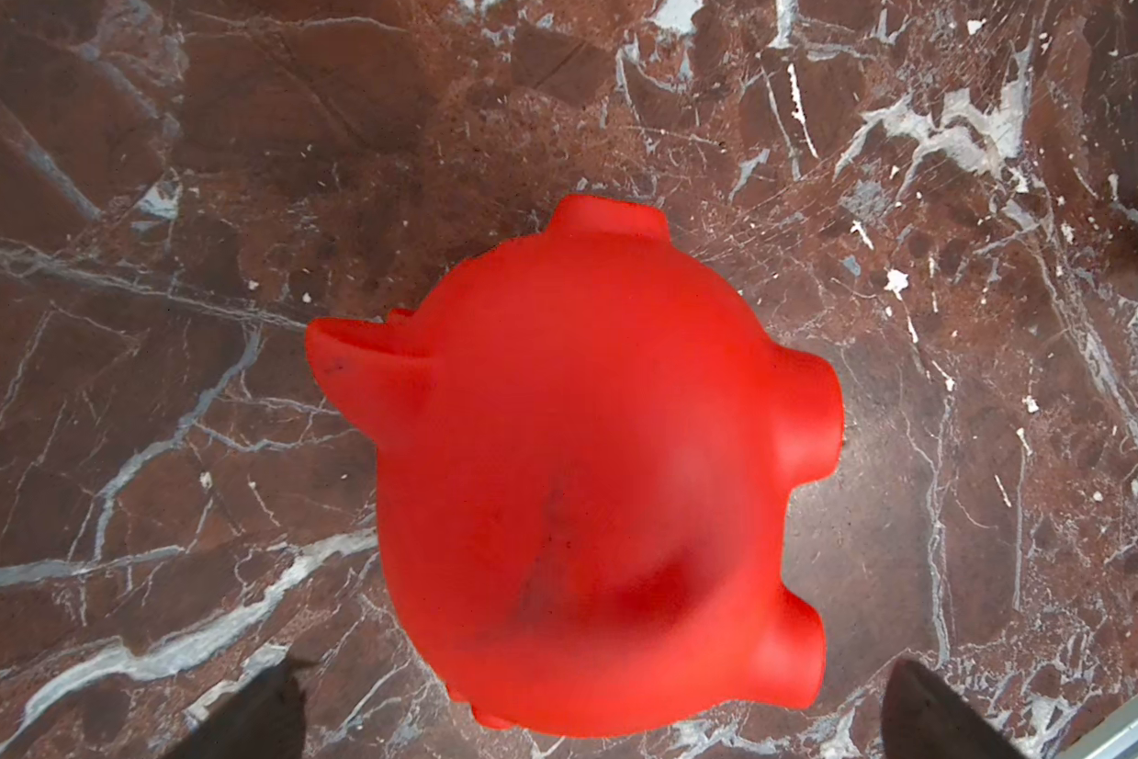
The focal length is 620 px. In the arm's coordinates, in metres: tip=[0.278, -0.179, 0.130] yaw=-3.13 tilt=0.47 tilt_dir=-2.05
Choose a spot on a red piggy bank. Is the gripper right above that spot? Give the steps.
Red piggy bank: pixel (583, 405)
Going straight down, the gripper lands at: (565, 635)
Offset right in the image ≈ 0.003 m
Offset up in the image ≈ 0.039 m
Image right, in the arm's axes = (cos(yaw), sin(yaw)) = (cos(-3.13), sin(-3.13)) = (-1.000, -0.012)
Image up, in the arm's axes = (-sin(yaw), cos(yaw)) = (0.012, -1.000)
Move = offset right · image right + offset up · image up = 0.003 · (-1.000, -0.012) + 0.039 · (0.012, -1.000) = (-0.003, -0.039) m
New position = tip + move = (0.278, -0.179) + (-0.003, -0.039) = (0.275, -0.218) m
Length of the move = √((-0.003)² + (-0.039)²) = 0.039 m
Lined up (within 0.02 m)? 0.039 ≥ 0.02, so no
